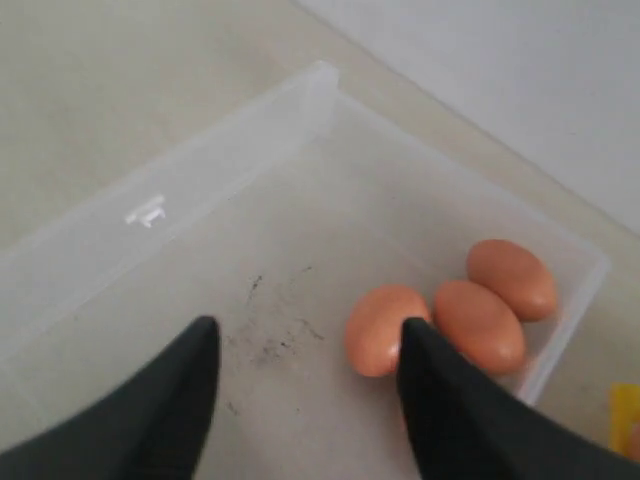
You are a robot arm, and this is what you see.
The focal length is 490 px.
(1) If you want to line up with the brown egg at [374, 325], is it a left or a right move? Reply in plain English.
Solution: With the gripper as reference, the brown egg at [374, 325] sits to the right.
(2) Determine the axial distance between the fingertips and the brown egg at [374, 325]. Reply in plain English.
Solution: Along where the gripper points, the separation between its tips and the brown egg at [374, 325] is 0.133 m.
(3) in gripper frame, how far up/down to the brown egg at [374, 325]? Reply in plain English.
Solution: The gripper's vertical error to the brown egg at [374, 325], expressed in its own frame, is 0.078 m down.
